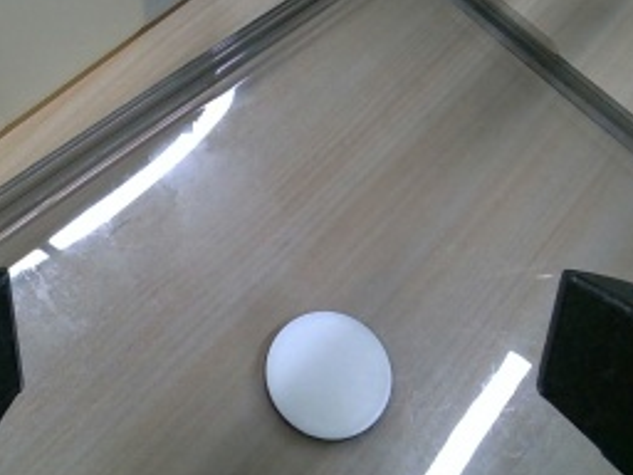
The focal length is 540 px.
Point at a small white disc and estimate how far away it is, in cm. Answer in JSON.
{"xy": [327, 369], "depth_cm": 14.8}
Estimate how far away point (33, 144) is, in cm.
16.7
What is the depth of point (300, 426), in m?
0.142
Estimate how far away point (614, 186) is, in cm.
18.6
